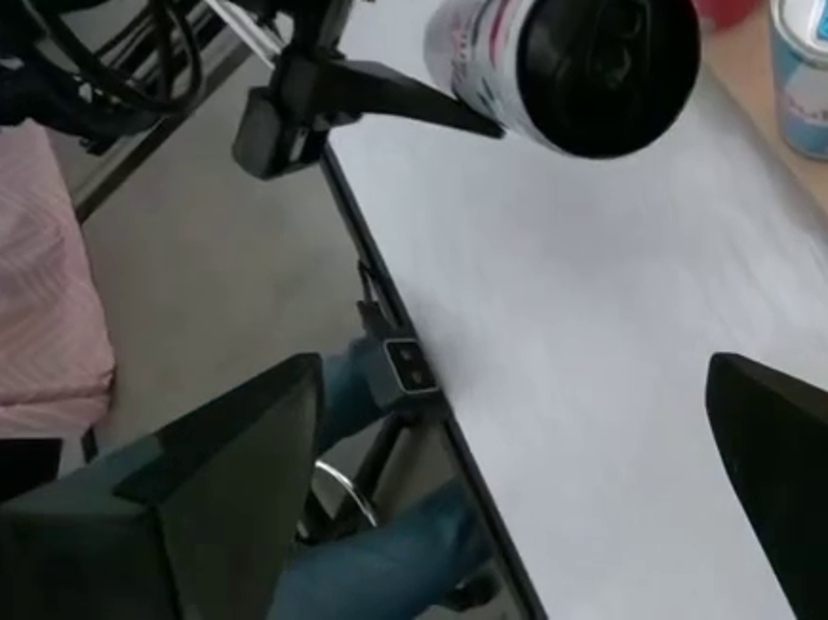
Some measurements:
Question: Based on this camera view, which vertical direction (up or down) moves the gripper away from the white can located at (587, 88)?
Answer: Down

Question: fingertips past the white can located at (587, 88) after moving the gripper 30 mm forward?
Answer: No

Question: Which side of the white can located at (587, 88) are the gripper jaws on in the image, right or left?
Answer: Left

